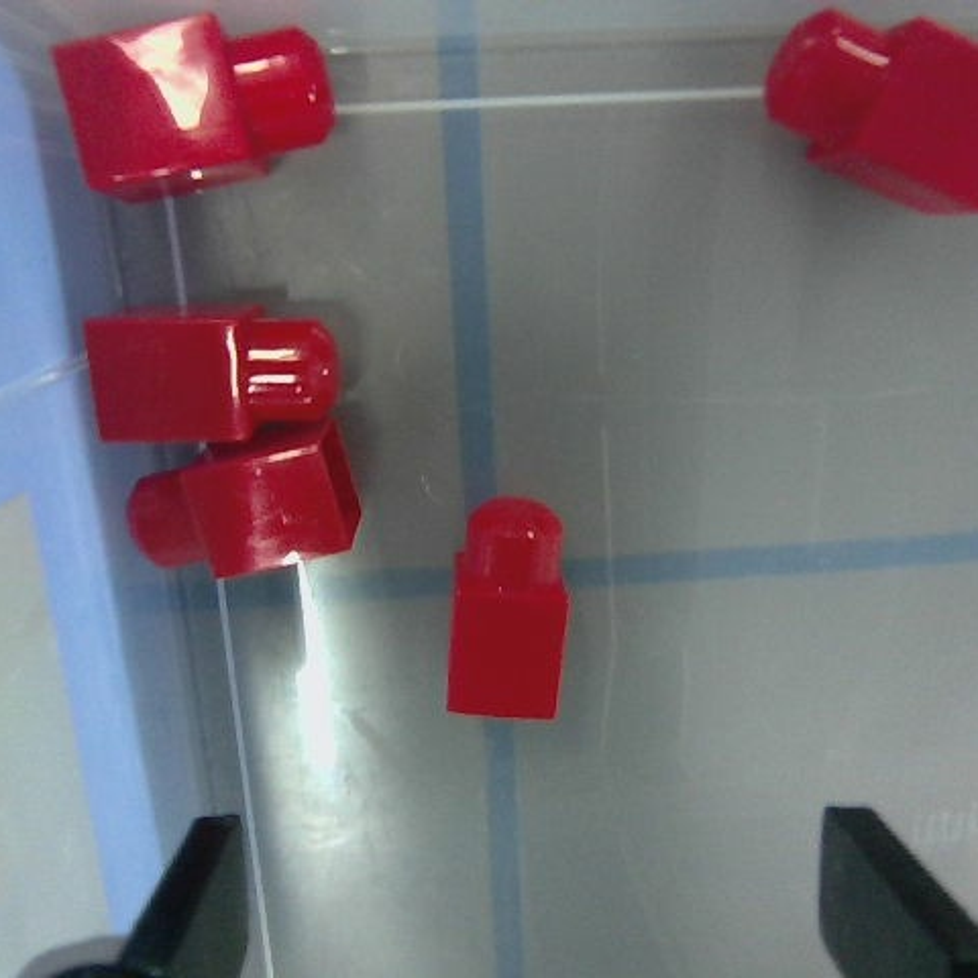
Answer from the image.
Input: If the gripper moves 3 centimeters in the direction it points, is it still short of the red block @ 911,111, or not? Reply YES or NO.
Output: YES.
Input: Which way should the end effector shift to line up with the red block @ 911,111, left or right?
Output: right
